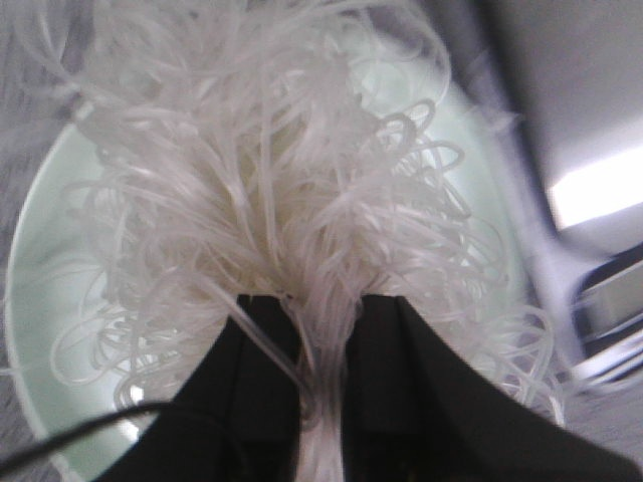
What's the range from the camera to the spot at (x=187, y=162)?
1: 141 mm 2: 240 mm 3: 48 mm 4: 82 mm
1: 141 mm
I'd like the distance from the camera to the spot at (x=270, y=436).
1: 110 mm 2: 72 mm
2: 72 mm
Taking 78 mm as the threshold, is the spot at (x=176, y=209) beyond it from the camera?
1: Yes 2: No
1: Yes
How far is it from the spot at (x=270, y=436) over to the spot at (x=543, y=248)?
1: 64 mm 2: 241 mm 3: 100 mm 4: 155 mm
4: 155 mm
